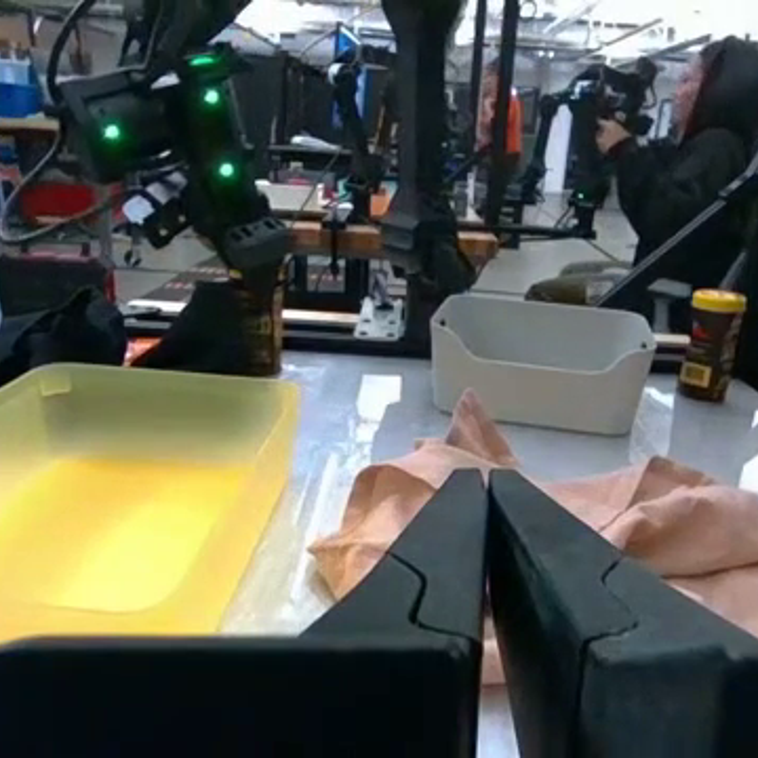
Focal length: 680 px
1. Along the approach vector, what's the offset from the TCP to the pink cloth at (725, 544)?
~25.6 cm
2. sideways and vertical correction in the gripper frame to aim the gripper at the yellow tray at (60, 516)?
left by 24.1 cm; down by 16.6 cm
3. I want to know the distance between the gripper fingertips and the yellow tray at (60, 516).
~40.0 cm
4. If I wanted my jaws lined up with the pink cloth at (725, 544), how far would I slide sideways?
right by 16.8 cm
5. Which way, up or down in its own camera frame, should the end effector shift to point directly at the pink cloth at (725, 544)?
down
